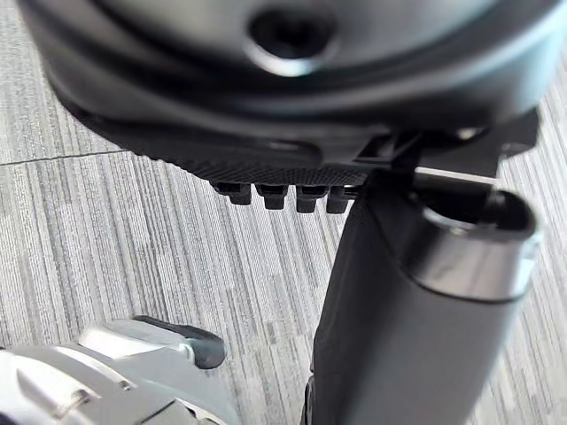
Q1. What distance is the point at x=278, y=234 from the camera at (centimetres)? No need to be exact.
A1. 62 cm

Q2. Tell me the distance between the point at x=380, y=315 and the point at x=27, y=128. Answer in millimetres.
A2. 728 mm

